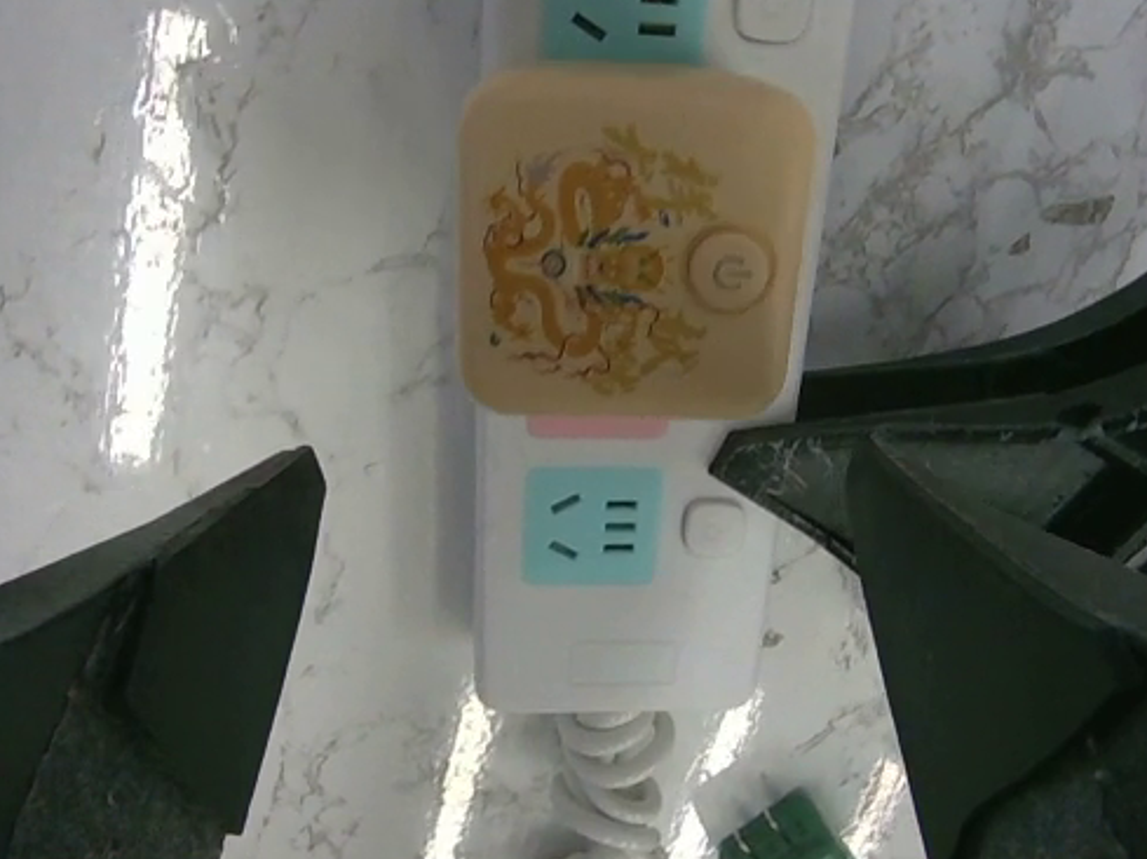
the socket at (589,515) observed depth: 0.233 metres
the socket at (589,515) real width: 0.035 metres
